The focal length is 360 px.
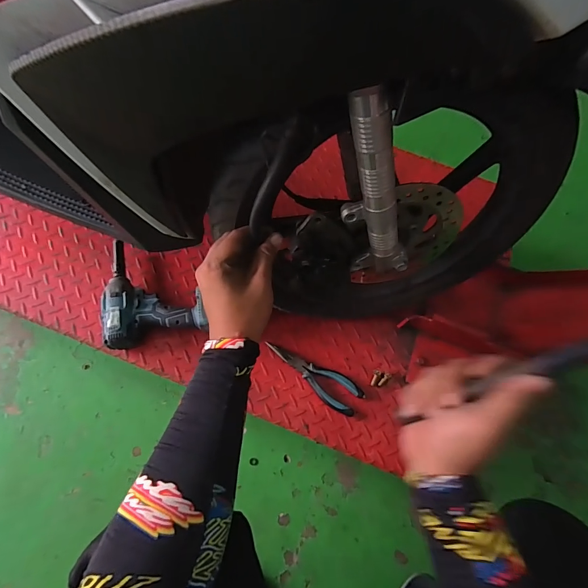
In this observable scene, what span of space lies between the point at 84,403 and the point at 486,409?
2.476ft

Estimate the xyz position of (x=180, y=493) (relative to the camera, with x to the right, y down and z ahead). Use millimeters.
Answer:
(-94, 164, 289)

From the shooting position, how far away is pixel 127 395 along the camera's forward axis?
750 millimetres

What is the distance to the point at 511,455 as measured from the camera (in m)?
0.762

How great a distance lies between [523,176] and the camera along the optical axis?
0.470 meters

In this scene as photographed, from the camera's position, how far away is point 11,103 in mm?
283

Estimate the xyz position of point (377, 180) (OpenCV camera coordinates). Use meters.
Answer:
(0.081, -0.111, 0.351)

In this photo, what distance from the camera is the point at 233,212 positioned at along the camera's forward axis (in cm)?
41.5

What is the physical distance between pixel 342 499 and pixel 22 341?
76.9 centimetres

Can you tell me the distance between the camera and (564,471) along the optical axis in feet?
2.622

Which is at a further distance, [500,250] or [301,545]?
[301,545]

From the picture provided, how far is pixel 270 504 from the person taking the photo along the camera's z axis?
70.0cm

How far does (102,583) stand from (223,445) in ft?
0.409

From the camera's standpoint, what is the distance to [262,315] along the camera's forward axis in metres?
0.369

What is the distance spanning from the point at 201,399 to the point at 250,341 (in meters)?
0.073

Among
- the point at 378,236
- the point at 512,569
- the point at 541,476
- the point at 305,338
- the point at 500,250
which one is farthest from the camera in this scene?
the point at 541,476

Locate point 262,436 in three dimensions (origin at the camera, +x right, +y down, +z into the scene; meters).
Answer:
(-0.066, 0.298, 0.740)

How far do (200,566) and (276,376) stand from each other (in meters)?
0.372

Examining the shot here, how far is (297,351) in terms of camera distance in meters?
0.662

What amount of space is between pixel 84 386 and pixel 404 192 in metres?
0.735

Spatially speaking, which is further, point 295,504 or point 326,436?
point 295,504

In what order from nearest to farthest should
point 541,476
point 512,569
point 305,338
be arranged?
point 512,569
point 305,338
point 541,476

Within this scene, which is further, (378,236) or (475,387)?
(378,236)
